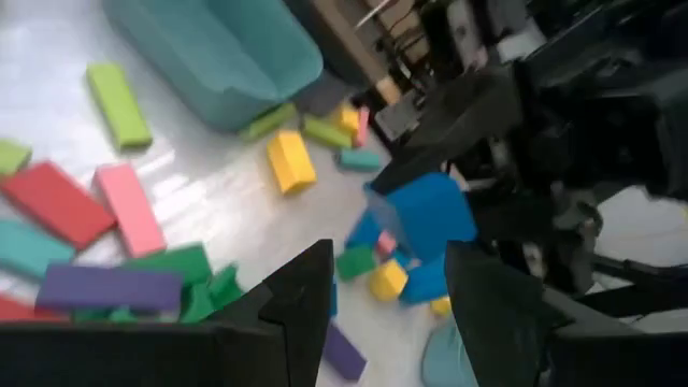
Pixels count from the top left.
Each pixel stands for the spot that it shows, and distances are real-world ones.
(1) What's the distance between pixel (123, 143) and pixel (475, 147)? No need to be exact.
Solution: I get 267 mm.
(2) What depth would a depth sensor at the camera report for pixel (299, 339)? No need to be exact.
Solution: 69 mm.
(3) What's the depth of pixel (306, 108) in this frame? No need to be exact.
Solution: 450 mm or so.
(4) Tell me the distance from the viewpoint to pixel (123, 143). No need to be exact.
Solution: Around 278 mm.
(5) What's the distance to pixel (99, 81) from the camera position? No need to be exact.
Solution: It's about 283 mm away.
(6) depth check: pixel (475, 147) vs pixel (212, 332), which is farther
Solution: Pixel (475, 147), it's more distant.
